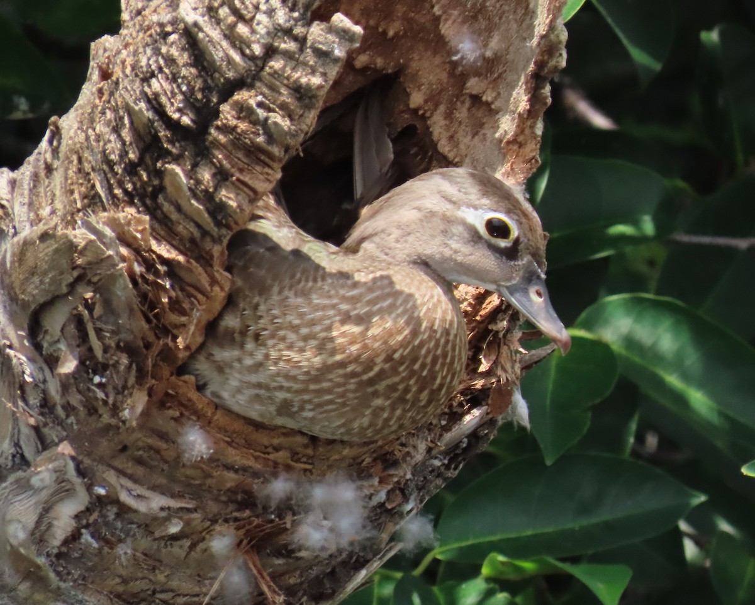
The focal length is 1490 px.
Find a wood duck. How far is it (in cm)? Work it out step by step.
Position in the image: (370, 306)
Opposite edges: (204, 391), (539, 222)
Apparent size = sqrt((539 - 204)^2 + (391 - 222)^2) = 375 px
Real size ≈ 14.7 cm
Distance from the camera = focal length * real size / apparent size = 1490 * 14.7 / 375 = 58.4 cm
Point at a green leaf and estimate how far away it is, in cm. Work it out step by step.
Position in the image: (561, 508)
Opposite edges: (438, 524), (699, 495)
Apparent size = sqrt((699 - 438)^2 + (524 - 495)^2) = 263 px
Real size ≈ 11.8 cm
Distance from the camera = focal length * real size / apparent size = 1490 * 11.8 / 263 = 66.9 cm
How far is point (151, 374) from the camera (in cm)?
55.5
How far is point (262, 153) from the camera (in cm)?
51.7
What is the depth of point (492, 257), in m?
0.61
